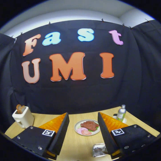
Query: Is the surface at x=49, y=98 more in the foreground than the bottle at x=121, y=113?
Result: No
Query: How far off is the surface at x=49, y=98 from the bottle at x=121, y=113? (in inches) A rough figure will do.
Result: 26 in
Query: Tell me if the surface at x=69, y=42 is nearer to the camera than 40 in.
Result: Yes
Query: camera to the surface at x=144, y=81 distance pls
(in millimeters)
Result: 601 mm
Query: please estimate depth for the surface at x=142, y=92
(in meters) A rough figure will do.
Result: 0.63 m
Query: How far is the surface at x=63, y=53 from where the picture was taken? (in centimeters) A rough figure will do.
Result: 60 cm
